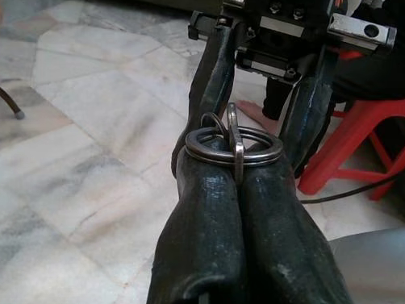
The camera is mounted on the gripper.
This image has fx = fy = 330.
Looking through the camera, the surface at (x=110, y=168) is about 106.2 cm away.
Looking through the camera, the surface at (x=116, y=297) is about 82.0 cm away.
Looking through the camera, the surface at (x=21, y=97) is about 117.3 cm away.
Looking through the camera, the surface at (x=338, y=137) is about 99.3 cm away.
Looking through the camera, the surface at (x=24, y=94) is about 118.5 cm away.
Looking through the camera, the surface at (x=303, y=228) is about 6.1 cm away.
